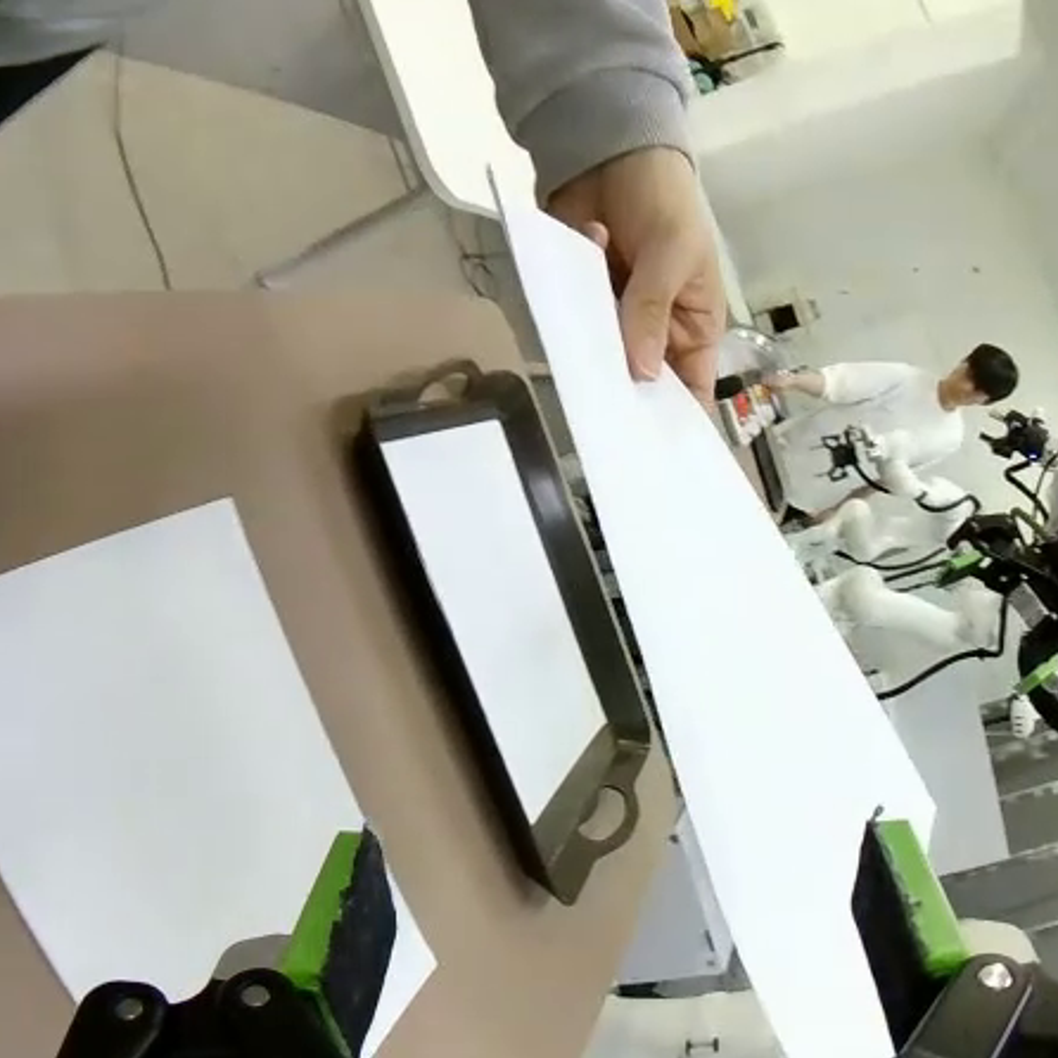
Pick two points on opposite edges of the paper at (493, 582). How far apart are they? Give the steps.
Real span ≈ 29.5 cm
Edge pixels: (440, 432), (563, 778)
Apparent span = sqrt((563 - 440)^2 + (778 - 432)^2) = 367 px
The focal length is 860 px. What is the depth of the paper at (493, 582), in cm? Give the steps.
Depth = focal length * real span / apparent span = 860 * 29.5 / 367 = 69.1 cm
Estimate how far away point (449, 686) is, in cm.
57.2
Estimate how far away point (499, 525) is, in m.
0.706
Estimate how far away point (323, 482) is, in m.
0.506
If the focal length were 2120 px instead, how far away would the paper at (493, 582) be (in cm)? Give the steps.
Depth = focal length * real span / apparent span = 2120 * 29.5 / 367 = 170.4 cm
